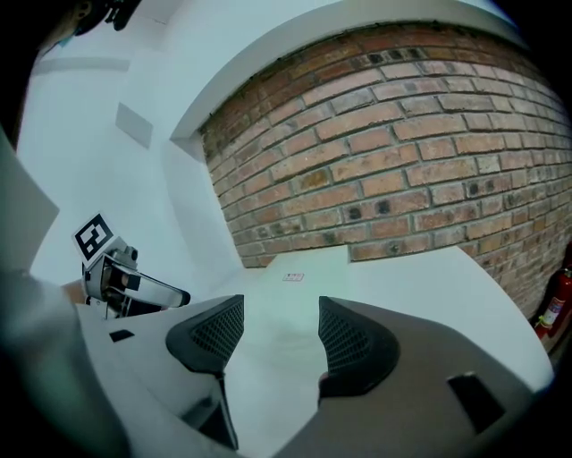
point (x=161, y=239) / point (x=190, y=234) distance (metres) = 0.109
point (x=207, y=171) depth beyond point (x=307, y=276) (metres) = 0.251
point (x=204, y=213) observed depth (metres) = 0.506
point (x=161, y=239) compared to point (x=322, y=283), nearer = point (x=322, y=283)
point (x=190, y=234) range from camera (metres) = 0.452
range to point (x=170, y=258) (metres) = 0.382
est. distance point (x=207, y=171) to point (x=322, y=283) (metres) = 0.628
